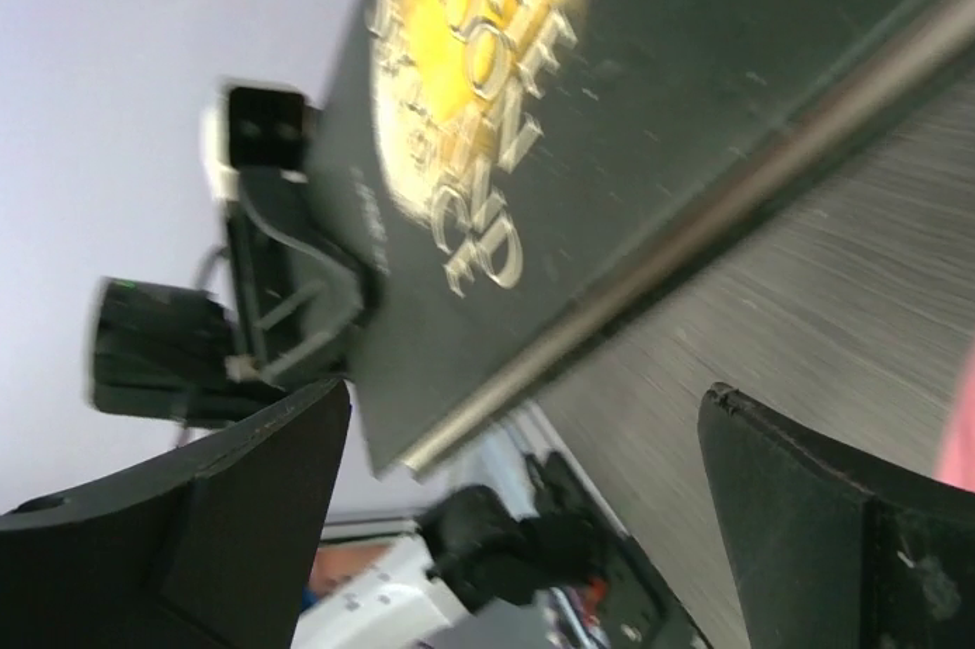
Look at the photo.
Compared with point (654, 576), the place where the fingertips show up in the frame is higher.
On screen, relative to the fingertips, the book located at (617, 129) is higher.
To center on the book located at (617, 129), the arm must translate right.
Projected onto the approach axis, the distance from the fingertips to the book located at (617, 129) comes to 17 millimetres.
